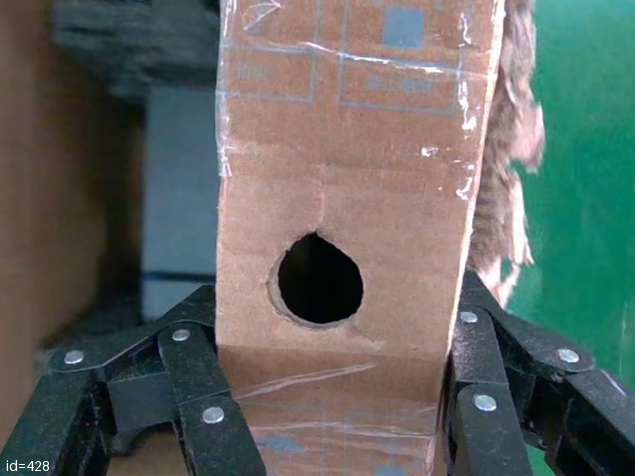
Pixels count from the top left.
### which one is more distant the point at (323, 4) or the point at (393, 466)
the point at (393, 466)

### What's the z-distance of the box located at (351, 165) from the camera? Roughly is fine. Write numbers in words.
one hundred millimetres

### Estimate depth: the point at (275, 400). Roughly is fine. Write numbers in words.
one hundred fourteen millimetres

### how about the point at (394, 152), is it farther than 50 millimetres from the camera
yes

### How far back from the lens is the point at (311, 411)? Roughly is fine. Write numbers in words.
one hundred fourteen millimetres

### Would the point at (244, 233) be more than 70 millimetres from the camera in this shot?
yes

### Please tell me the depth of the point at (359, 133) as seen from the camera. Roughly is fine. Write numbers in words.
ninety-eight millimetres

